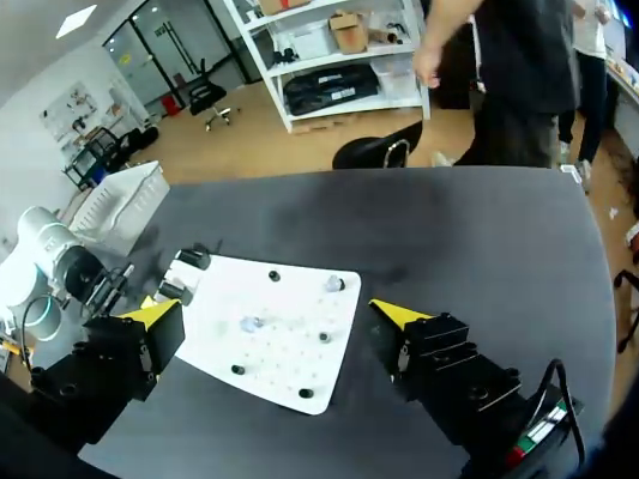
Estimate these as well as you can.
(1) Depth of the point at (492, 185) from the viewer in centimetres? Answer in a sentence.
Solution: The point at (492, 185) lies at roughly 29.9 cm from the camera.
(2) Next, the distance between the point at (150, 339) and the point at (433, 388). In centimetres, please. Answer in a sentence.
Solution: The point at (150, 339) and the point at (433, 388) are 8.9 cm apart.
(3) Distance from the point at (460, 316) to the point at (261, 155) in centimetres? Answer in a sentence.
Solution: The point at (261, 155) and the point at (460, 316) are 193.3 cm apart.
(4) Which one is deeper in the image, the point at (230, 242) or the point at (460, 316)? Answer in a sentence.
Solution: Comparing the point at (460, 316) with the point at (230, 242), the object at greater depth is the point at (230, 242).
(5) Check whether the distance from the camera to the point at (218, 430) exceeds 9 cm.
Solution: yes
(6) Please verify whether the lens is less than 10 cm from the point at (150, 339).
Solution: yes
(7) What's the distance to the point at (433, 388) from the camera position in centimetres? Answer in a sentence.
Solution: Relative to the camera, the point at (433, 388) sits at a depth of 5.8 cm.
